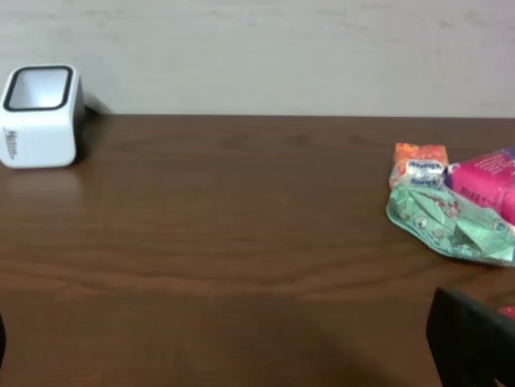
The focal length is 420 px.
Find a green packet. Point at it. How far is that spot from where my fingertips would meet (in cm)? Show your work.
Where the fingertips would meet: pixel (206, 333), depth ≈ 9.5 cm
Green packet: pixel (463, 230), depth ≈ 32.3 cm
Ahead = object depth − fingertip depth = 32.3 − 9.5 = 22.8 cm
Right of the fingertips ≈ 19.9 cm
Down from the fingertips ≈ 0.5 cm
Straight-line distance = √(ahead² + right² + down²) = √(22.8² + 19.9² + 0.5²) = 30.3 cm
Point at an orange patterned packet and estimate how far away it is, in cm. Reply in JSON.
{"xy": [420, 160], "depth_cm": 43.5}
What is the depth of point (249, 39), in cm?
56.5
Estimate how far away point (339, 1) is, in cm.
53.7
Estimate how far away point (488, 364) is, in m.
0.075
